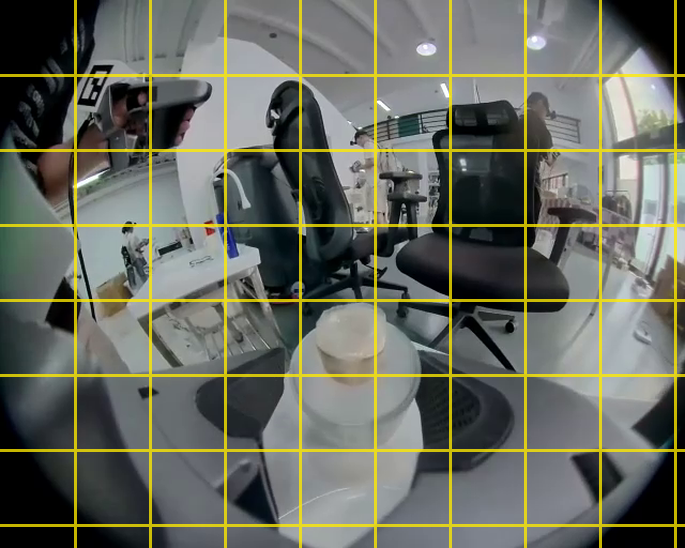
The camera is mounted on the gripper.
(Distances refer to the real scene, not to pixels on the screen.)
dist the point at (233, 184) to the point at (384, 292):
1285 millimeters
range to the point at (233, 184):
864 millimeters
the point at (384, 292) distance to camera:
1148 millimeters
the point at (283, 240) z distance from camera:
1009 millimeters
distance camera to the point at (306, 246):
742 millimeters
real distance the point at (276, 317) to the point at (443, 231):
1117 millimeters
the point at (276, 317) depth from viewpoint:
1008 millimeters
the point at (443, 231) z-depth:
738 millimeters
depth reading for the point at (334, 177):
548 millimeters
